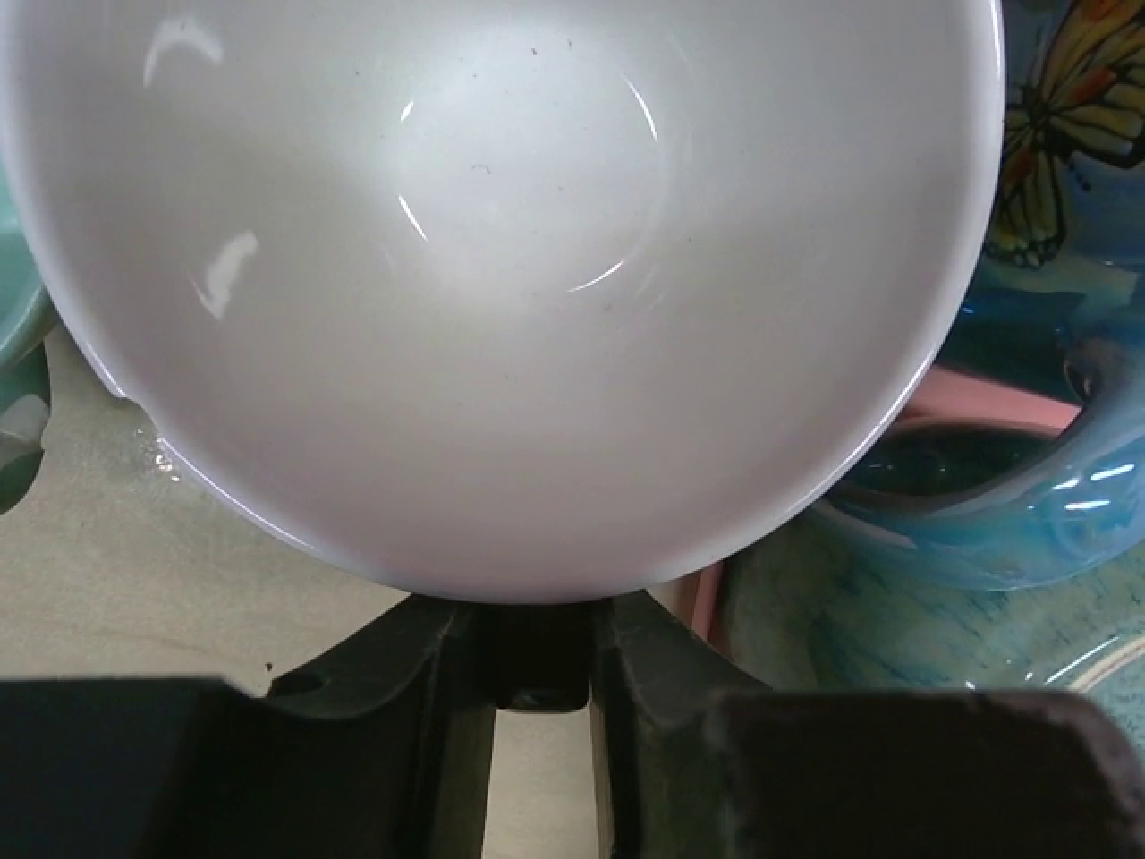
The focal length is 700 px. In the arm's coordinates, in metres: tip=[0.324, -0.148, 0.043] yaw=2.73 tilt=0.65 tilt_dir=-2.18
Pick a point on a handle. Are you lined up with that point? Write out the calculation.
Handle: at (1043, 519)
Where the gripper would land if lowered straight down: (545, 550)
Error right in the picture ≈ 0.056 m
Error up in the picture ≈ 0.027 m
Picture right, in the arm's axes = (cos(yaw), sin(yaw)) = (cos(2.73), sin(2.73)) = (-0.916, 0.400)
Picture up, in the arm's axes = (-sin(yaw), cos(yaw)) = (-0.400, -0.916)
Move = error right · picture right + error up · picture up = 0.056 · (-0.916, 0.400) + 0.027 · (-0.400, -0.916) = (-0.062, -0.002) m
Target = tip + move = (0.324, -0.148) + (-0.062, -0.002) = (0.262, -0.150) m
Length of the move = √((-0.062)² + (-0.002)²) = 0.062 m
Lined up (within 0.02 m)? 0.062 ≥ 0.02, so no
